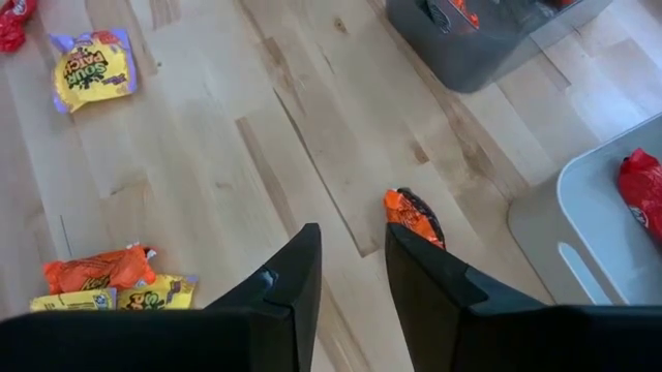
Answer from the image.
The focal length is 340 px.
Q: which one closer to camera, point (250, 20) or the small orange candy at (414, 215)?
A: small orange candy at (414, 215)
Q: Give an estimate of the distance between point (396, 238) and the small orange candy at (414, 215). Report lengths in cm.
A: 16.4
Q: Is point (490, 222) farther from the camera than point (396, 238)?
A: yes
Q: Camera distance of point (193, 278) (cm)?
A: 26.2
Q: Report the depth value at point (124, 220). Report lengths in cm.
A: 27.7
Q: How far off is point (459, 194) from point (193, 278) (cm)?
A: 22.0
